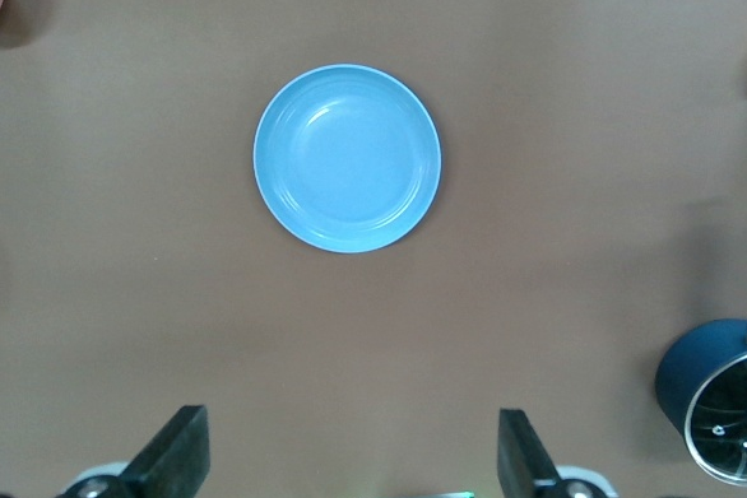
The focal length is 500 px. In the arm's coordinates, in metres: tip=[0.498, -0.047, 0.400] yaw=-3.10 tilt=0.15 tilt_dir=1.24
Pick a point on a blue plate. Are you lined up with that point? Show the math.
Blue plate: pixel (348, 159)
Spot straight below the gripper: (397, 203)
Gap right in the picture ≈ -0.052 m
Gap up in the picture ≈ 0.049 m
Picture right, in the arm's axes = (cos(yaw), sin(yaw)) = (cos(-3.10), sin(-3.10)) = (-0.999, -0.042)
Picture up, in the arm's axes = (-sin(yaw), cos(yaw)) = (0.042, -0.999)
Move = gap right × picture right + gap up × picture up = -0.052 × (-0.999, -0.042) + 0.049 × (0.042, -0.999) = (0.054, -0.047) m
Goal = tip + move = (0.498, -0.047) + (0.054, -0.047) = (0.552, -0.094) m
Distance to move = √(0.054² + (-0.047)²) = 0.072 m
Lined up (within 0.02 m)? 0.072 ≥ 0.02, so no
